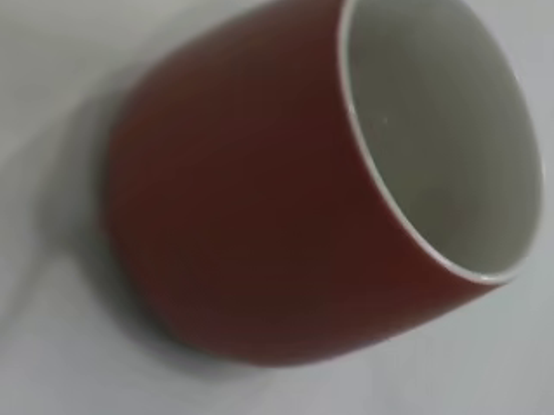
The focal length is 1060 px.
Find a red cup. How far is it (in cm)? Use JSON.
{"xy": [296, 202], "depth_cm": 23.3}
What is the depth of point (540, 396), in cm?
41.3
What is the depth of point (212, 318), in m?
0.26
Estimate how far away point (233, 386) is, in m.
0.29
